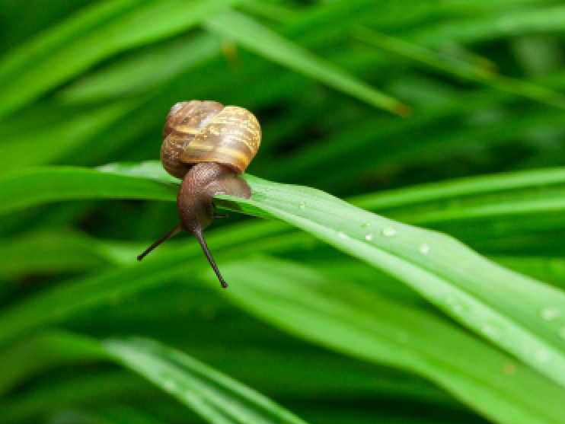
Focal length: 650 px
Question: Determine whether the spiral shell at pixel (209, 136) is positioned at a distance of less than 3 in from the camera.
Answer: nope

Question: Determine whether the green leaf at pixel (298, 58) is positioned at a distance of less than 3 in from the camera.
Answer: nope

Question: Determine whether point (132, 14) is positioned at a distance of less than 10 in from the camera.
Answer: yep

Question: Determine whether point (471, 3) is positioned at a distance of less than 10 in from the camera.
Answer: yep

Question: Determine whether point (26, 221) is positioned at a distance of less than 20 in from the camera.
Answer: yep

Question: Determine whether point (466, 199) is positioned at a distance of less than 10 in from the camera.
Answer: yep

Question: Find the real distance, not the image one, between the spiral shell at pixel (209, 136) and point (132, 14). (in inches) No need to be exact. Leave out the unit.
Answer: 2

